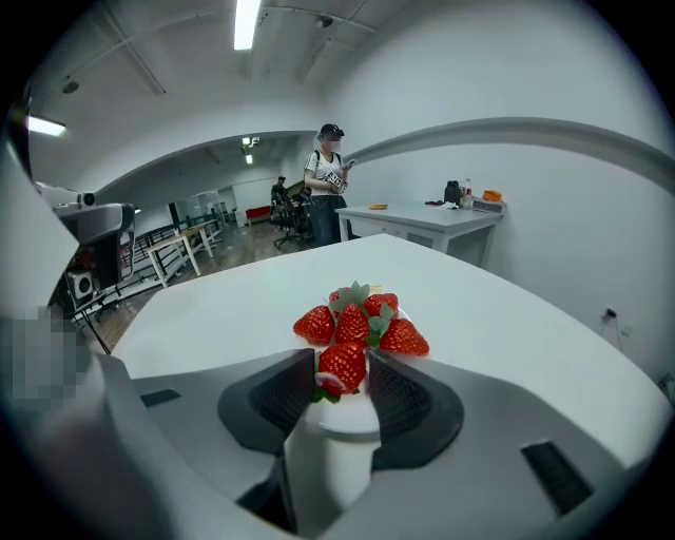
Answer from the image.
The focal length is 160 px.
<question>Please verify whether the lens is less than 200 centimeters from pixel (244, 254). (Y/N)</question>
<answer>N.</answer>
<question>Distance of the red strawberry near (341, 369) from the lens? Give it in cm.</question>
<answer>9 centimeters.</answer>
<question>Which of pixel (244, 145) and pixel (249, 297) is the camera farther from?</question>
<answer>Pixel (244, 145).</answer>
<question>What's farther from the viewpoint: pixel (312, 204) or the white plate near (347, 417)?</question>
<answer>Pixel (312, 204).</answer>
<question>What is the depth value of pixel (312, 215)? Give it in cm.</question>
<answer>153 centimeters.</answer>
